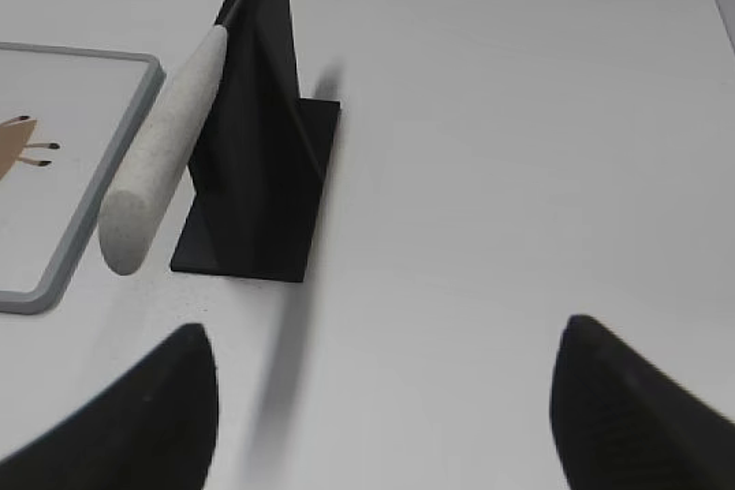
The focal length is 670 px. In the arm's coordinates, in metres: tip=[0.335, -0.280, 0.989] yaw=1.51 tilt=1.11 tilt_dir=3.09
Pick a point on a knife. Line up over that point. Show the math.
Knife: pixel (163, 152)
Spot straight below the gripper: below the picture
Error right in the picture: about -0.082 m
Error up in the picture: about 0.126 m
Picture right, in the arm's axes = (cos(yaw), sin(yaw)) = (cos(1.51), sin(1.51)) = (0.061, 0.998)
Picture up, in the arm's axes = (-sin(yaw), cos(yaw)) = (-0.998, 0.061)
Move = error right * picture right + error up * picture up = -0.082 * (0.061, 0.998) + 0.126 * (-0.998, 0.061) = (-0.131, -0.074) m
New position = tip + move = (0.335, -0.280) + (-0.131, -0.074) = (0.204, -0.354) m
Distance to move = sqrt((-0.131)^2 + (-0.074)^2) = 0.150 m
Lined up already (within 0.02 m)? 0.150 >= 0.02, so no
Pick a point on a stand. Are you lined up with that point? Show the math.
Stand: pixel (258, 137)
Spot straight below the gripper: below the picture
Error right in the picture: about -0.071 m
Error up in the picture: about 0.222 m
Picture right, in the arm's axes = (cos(yaw), sin(yaw)) = (cos(1.51), sin(1.51)) = (0.061, 0.998)
Picture up, in the arm's axes = (-sin(yaw), cos(yaw)) = (-0.998, 0.061)
Move = error right * picture right + error up * picture up = -0.071 * (0.061, 0.998) + 0.222 * (-0.998, 0.061) = (-0.226, -0.057) m
New position = tip + move = (0.335, -0.280) + (-0.226, -0.057) = (0.109, -0.337) m
Distance to move = sqrt((-0.226)^2 + (-0.057)^2) = 0.233 m
Lined up (within 0.02 m)? 0.233 >= 0.02, so no
